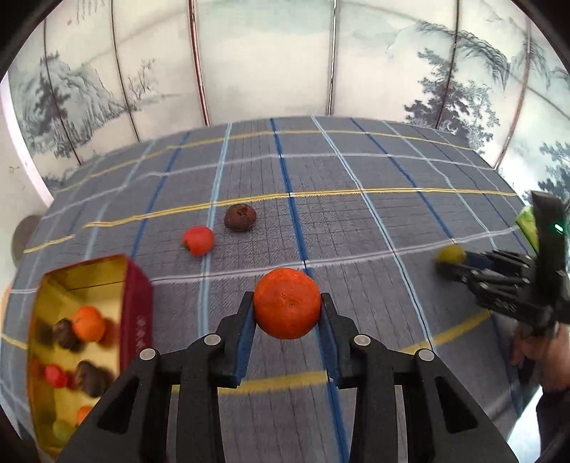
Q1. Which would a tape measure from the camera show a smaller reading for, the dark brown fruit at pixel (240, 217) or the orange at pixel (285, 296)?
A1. The orange

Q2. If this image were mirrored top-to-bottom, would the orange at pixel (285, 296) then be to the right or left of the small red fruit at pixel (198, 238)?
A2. Right

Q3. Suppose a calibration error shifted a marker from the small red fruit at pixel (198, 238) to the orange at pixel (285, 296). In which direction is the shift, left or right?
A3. Right

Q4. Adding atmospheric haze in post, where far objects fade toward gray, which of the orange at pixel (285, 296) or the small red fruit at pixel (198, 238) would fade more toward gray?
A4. The small red fruit

